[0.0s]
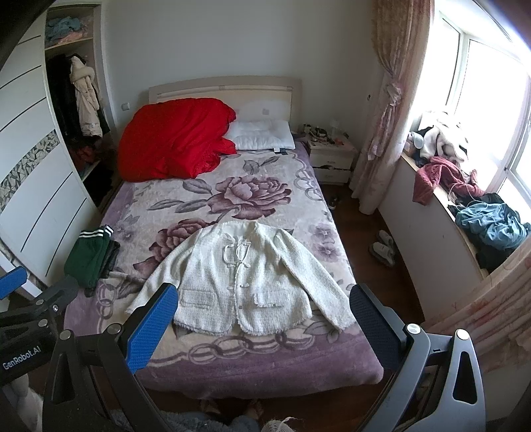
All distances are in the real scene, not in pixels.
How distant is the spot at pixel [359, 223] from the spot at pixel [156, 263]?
1.723 metres
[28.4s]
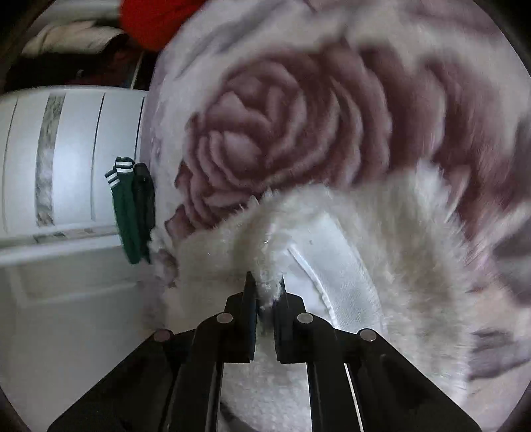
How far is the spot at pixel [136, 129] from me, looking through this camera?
1.050 metres
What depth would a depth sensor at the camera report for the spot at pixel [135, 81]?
1.016 metres
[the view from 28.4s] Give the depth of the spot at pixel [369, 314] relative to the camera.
0.126 metres
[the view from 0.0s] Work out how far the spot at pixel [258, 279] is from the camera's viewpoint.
0.839 metres
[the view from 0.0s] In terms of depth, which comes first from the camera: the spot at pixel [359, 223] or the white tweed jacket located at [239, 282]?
the white tweed jacket located at [239, 282]
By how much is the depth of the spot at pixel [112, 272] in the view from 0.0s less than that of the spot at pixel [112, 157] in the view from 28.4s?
0.183 metres
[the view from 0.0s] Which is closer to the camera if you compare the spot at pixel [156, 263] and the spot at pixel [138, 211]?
the spot at pixel [156, 263]
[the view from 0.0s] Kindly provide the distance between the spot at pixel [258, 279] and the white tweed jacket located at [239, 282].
0.079 metres
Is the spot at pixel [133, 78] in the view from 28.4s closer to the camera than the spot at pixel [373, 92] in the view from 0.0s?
yes
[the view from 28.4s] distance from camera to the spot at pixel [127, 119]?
0.988 metres
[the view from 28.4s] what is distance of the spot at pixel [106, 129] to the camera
0.899 metres
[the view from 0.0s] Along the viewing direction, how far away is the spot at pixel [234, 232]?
1.019 metres
